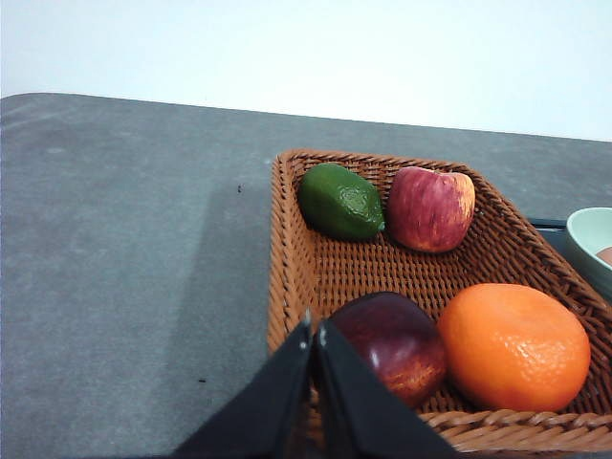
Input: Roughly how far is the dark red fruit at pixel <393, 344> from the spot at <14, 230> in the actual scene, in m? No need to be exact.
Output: It comes to 0.33 m.
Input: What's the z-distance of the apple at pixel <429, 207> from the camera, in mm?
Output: Roughly 338 mm from the viewpoint.
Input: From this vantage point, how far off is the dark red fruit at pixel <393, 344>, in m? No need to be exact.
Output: 0.20 m, roughly.
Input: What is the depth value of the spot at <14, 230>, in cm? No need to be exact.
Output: It's about 36 cm away.
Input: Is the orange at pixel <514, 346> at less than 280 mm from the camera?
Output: Yes.
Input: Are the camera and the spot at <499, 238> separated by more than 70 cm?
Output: No.
